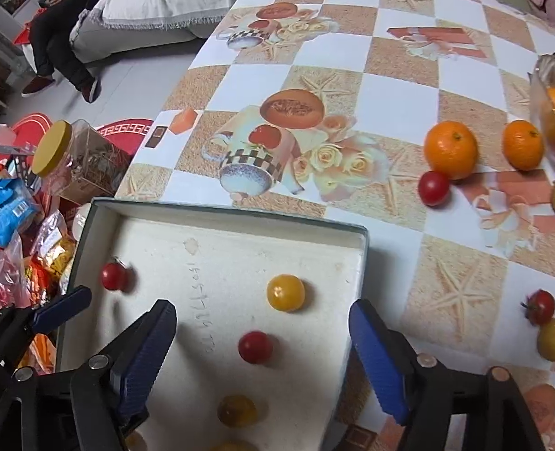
Estimate the distance that separates point <110, 304> and point <248, 338>. Measure in cm. Roughly is fine.
13 cm
Give the depth of point <110, 304> relative to the camera. Measure in cm. Roughly is fine.
20 cm
Less than 40 cm between the lens and point <283, 3>?
yes
What is the depth value of point <263, 298> in cm? Roughly is fine.
17 cm
the camera and point <104, 126> less than 90 cm apart?
yes
